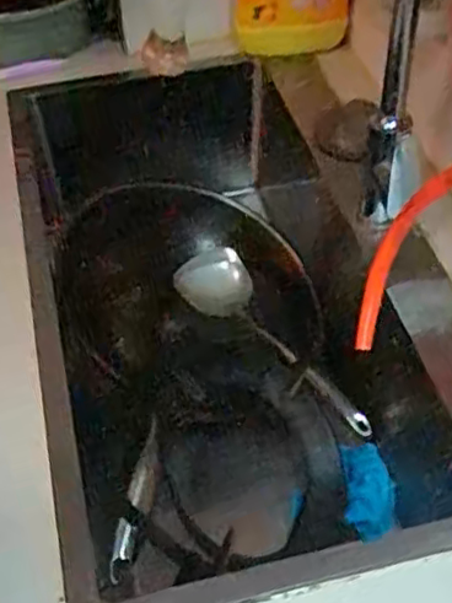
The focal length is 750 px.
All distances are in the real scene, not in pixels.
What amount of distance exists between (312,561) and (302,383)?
0.982 ft

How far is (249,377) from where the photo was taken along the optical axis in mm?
827

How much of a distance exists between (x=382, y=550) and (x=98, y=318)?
1.746 feet

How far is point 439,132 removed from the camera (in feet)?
2.902

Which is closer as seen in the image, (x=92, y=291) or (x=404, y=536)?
(x=404, y=536)

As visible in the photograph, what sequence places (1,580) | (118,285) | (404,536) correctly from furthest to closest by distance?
(118,285) → (1,580) → (404,536)

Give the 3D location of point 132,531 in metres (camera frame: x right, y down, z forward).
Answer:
(-0.086, 0.209, 0.665)

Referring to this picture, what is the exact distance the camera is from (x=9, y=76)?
1.103 meters

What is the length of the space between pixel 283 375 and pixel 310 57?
0.496 metres

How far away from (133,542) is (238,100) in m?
0.703

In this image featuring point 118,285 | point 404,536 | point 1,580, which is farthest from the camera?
point 118,285

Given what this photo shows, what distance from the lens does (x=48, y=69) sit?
108.9 cm

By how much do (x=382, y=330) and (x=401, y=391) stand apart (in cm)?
7.1

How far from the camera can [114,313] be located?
3.214 feet

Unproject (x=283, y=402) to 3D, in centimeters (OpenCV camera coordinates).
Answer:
(6.3, 11.2, 81.8)

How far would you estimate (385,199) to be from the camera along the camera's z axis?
0.784 meters

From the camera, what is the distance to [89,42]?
1.130 m

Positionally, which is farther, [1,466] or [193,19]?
[193,19]

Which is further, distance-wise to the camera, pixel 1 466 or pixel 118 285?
pixel 118 285

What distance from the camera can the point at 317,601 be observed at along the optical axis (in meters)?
0.543

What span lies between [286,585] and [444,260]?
0.410 meters

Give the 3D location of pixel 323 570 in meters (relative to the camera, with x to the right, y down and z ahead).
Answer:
(0.074, 0.204, 0.550)

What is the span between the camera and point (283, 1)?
1030 millimetres
